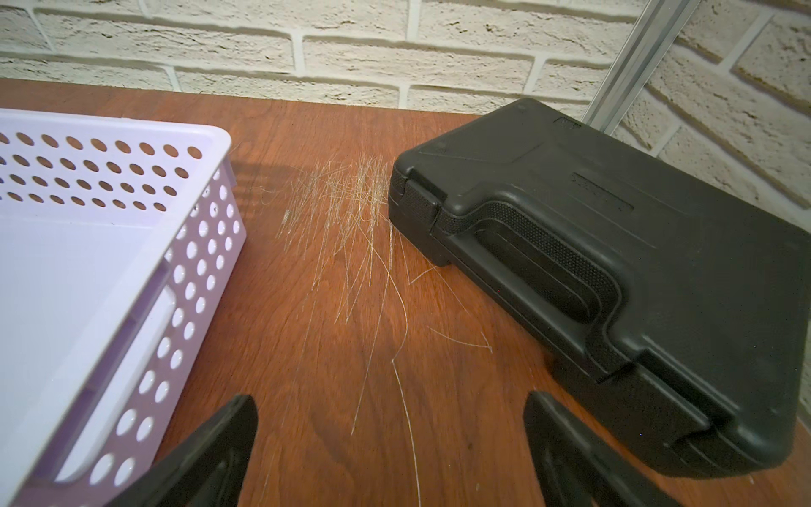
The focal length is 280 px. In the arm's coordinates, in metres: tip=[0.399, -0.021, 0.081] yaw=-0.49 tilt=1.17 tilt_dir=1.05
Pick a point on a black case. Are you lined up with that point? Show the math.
Black case: at (651, 277)
Where the gripper would land if lowered vertically: (382, 445)
Offset right in the image ≈ 0.134 m
Offset up in the image ≈ 0.063 m
Image right, in the arm's axes = (cos(yaw), sin(yaw)) = (cos(-0.49), sin(-0.49)) = (0.882, -0.471)
Image up, in the arm's axes = (-sin(yaw), cos(yaw)) = (0.471, 0.882)
Move = offset right × image right + offset up × image up = 0.134 × (0.882, -0.471) + 0.063 × (0.471, 0.882) = (0.148, -0.008) m
Target = tip + move = (0.399, -0.021) + (0.148, -0.008) = (0.547, -0.029) m
Length of the move = √(0.148² + (-0.008)²) = 0.148 m
Lined up (within 0.02 m)? 0.148 ≥ 0.02, so no
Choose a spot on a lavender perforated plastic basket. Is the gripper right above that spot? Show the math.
Lavender perforated plastic basket: at (122, 231)
Where the gripper would land if lowered vertically: (382, 445)
Offset right in the image ≈ -0.196 m
Offset up in the image ≈ 0.120 m
Image right, in the arm's axes = (cos(yaw), sin(yaw)) = (cos(-0.49), sin(-0.49)) = (0.882, -0.471)
Image up, in the arm's axes = (-sin(yaw), cos(yaw)) = (0.471, 0.882)
Move = offset right × image right + offset up × image up = -0.196 × (0.882, -0.471) + 0.120 × (0.471, 0.882) = (-0.116, 0.198) m
Target = tip + move = (0.399, -0.021) + (-0.116, 0.198) = (0.283, 0.177) m
Length of the move = √((-0.116)² + 0.198²) = 0.229 m
Lined up (within 0.02 m)? 0.229 ≥ 0.02, so no
